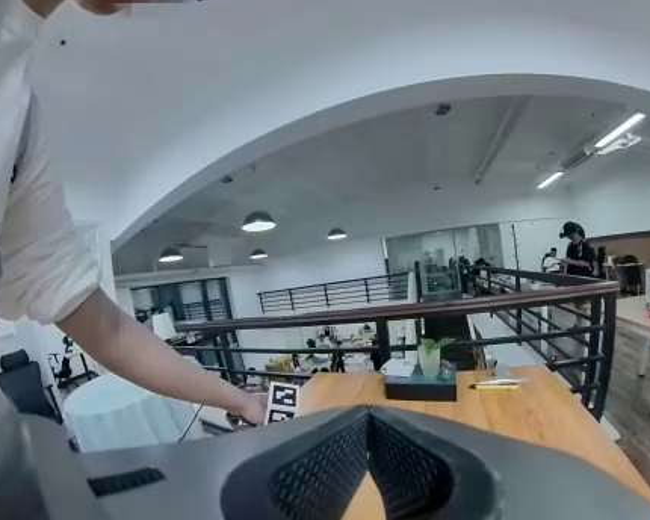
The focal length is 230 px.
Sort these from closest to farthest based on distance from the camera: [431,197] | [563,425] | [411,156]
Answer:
[563,425] < [411,156] < [431,197]

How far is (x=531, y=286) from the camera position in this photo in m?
1.954

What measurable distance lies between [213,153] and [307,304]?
5.546m

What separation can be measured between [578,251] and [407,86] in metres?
2.787

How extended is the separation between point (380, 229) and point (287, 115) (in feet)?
15.402

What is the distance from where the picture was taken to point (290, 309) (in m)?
6.977

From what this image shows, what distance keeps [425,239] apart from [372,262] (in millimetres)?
1506

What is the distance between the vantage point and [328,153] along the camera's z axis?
4.021 m

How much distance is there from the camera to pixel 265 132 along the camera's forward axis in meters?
1.442

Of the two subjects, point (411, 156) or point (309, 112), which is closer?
point (309, 112)

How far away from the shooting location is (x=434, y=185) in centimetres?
517.8

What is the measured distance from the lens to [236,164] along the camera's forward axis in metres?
1.725

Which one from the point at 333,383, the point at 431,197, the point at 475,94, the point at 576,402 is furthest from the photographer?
the point at 431,197

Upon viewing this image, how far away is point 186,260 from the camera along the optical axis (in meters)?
5.486

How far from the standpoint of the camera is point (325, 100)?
1262mm

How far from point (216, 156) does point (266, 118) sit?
0.477 m

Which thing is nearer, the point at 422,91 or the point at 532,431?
the point at 532,431

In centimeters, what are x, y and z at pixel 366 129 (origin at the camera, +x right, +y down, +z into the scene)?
(58.7, -210.4, 344.3)

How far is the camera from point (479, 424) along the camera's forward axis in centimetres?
42.0

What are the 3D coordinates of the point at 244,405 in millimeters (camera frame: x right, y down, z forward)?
(-177, 288, 409)

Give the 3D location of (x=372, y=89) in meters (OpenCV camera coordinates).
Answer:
(0.222, -0.960, 1.139)

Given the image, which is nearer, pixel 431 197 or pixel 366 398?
pixel 366 398

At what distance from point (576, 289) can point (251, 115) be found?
2221 mm
